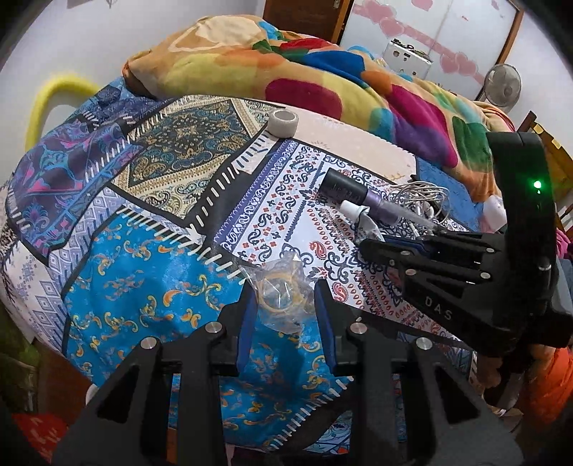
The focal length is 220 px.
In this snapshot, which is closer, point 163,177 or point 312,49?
point 163,177

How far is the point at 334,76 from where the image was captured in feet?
1.09

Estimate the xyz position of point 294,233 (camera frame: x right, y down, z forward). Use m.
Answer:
(0.007, 0.002, 0.186)

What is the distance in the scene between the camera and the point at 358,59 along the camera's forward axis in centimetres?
35.0

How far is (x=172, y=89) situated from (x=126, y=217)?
0.34 meters

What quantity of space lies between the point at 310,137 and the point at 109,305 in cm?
28.9

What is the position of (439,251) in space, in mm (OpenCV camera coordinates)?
(122, 16, 144)

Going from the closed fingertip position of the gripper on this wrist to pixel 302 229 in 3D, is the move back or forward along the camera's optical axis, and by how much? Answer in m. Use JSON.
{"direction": "forward", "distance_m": 0.059}

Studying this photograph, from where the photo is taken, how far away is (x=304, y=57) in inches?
15.31

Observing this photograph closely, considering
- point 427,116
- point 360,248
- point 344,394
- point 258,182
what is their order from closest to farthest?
point 344,394, point 360,248, point 258,182, point 427,116

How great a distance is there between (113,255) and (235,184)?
0.437 feet

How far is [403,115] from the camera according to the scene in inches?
12.94

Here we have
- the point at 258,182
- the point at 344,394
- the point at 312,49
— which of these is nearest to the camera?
the point at 344,394

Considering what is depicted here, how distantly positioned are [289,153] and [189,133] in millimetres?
132

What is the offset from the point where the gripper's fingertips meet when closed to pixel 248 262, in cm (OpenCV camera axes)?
(-3.0, -1.1, 3.6)

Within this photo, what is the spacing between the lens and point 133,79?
1.136ft

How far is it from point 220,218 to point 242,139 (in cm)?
11.7

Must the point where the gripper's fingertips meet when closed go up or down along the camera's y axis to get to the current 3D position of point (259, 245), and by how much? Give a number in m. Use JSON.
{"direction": "up", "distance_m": 0.024}

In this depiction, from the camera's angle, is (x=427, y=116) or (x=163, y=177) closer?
(x=163, y=177)

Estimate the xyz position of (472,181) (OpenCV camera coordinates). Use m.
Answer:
(0.389, -0.105, 0.329)

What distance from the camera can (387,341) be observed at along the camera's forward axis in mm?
67

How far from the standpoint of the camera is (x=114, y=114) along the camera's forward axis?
24.9 centimetres

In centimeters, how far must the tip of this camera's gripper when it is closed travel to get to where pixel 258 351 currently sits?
5.1

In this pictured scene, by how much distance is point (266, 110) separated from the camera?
29.4 cm

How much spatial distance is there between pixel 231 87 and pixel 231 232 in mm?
301

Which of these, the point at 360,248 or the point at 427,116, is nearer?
the point at 360,248

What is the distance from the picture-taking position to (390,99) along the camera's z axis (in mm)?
334
